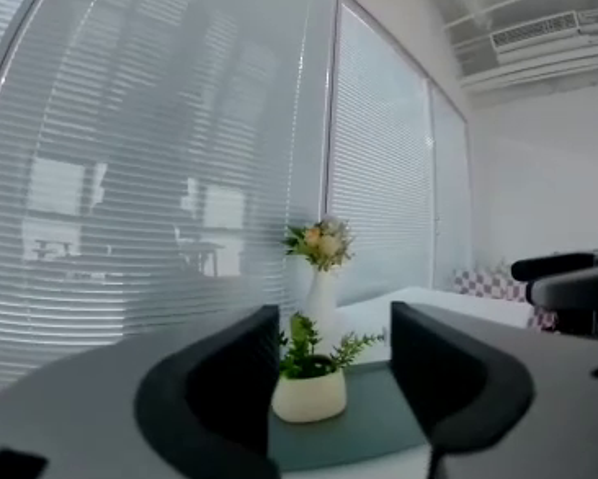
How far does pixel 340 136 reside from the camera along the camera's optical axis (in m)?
0.98

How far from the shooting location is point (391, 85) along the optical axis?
1.19 meters

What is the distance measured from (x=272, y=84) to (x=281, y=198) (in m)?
0.42

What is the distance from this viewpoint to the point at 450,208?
1.80 meters

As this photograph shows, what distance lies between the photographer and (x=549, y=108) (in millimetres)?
1572

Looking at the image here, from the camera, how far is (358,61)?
1014mm

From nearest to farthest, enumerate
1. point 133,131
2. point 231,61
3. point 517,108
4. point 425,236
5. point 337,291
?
1. point 133,131
2. point 231,61
3. point 337,291
4. point 425,236
5. point 517,108

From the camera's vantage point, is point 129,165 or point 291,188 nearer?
point 129,165

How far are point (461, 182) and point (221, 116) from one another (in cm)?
223.6

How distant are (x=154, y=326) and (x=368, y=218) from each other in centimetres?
94.3

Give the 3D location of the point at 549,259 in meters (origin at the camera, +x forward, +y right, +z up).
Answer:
(0.204, 0.287, -0.038)

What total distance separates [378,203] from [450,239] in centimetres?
109.4

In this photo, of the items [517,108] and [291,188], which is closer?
[291,188]

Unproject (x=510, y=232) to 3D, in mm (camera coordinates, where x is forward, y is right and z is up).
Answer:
(2022, 2179, -25)

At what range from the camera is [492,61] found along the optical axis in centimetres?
176.6

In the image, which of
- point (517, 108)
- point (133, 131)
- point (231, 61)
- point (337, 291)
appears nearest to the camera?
point (133, 131)

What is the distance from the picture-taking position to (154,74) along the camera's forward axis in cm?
54.2

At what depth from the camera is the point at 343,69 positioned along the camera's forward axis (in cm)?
95.5

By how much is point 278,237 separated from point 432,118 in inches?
61.90

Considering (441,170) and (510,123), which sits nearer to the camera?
(441,170)

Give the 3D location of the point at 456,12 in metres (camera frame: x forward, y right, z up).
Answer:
(1.566, 1.641, 2.370)

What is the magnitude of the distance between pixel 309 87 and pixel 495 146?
98.27 inches

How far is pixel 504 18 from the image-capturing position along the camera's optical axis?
134.8cm
